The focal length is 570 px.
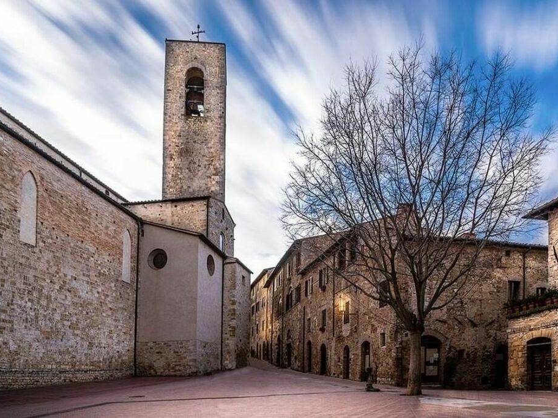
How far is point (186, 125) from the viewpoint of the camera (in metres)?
35.8

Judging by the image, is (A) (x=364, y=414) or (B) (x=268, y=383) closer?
(A) (x=364, y=414)

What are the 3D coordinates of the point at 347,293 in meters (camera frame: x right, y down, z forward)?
(3.66, 4.55, 30.46)

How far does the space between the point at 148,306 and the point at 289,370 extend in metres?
16.3

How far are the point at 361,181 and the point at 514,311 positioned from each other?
9.03 m

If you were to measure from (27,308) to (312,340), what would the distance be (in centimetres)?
2356

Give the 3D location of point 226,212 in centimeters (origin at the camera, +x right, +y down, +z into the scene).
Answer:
(-346, 22, 3730)

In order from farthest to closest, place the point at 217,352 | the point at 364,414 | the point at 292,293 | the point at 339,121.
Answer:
the point at 292,293 → the point at 217,352 → the point at 339,121 → the point at 364,414

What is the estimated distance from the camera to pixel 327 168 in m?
18.8

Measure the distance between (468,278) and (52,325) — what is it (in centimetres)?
1656

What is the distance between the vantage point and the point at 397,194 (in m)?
18.1

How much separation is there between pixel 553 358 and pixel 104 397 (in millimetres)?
14429

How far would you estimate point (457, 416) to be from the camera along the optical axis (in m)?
10.9

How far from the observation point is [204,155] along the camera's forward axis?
35514mm

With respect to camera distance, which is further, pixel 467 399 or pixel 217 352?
pixel 217 352

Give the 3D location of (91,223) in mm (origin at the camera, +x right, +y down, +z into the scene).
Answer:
(-7415, 569, 22681)

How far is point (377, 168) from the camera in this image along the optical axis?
709 inches

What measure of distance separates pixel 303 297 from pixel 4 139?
28055 millimetres

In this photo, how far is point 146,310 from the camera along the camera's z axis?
27330 mm

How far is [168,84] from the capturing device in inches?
1424

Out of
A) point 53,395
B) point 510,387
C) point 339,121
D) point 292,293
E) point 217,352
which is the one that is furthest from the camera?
point 292,293

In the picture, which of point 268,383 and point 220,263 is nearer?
point 268,383

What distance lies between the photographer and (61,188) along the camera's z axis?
20.3m
